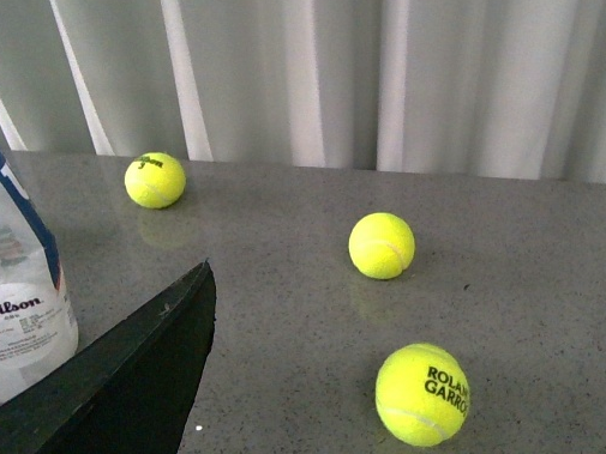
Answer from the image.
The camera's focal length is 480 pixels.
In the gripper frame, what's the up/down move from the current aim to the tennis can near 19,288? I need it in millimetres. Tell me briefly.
Approximately 159 millimeters down.
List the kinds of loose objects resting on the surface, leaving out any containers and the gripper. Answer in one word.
Balls
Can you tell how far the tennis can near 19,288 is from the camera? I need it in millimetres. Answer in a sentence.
It's 321 millimeters away.
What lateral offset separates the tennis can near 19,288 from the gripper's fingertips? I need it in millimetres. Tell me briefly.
About 244 millimeters to the left, I think.
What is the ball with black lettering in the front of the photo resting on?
A dark speckled surface
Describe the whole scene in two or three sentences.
Several yellow tennis balls sit spread out on a dark speckled surface, with a pale grey curtain or panel behind them. A partly visible white and blue container stands at the left edge. A black gripper finger reaches in from the lower left.
